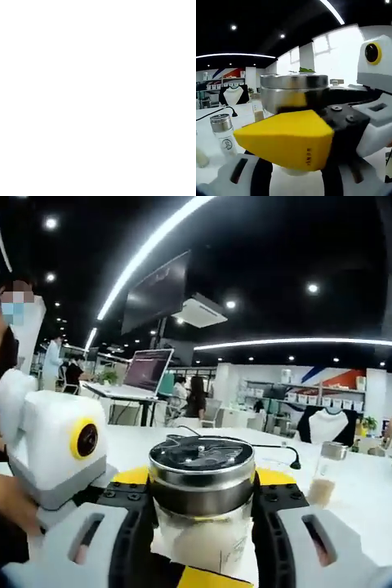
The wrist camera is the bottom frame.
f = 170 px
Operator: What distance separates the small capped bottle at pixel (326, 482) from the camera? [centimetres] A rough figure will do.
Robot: Its depth is about 21 cm.
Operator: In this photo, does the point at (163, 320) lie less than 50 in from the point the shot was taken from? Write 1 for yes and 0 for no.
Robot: 1
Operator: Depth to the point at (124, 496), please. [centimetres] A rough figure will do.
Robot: Somewhere near 7 cm.
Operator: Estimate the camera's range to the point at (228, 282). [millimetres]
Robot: About 2559 mm.
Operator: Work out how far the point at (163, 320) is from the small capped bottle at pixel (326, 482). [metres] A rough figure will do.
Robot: I'd say 1.00 m.
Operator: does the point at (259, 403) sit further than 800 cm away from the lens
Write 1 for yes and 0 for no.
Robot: 0
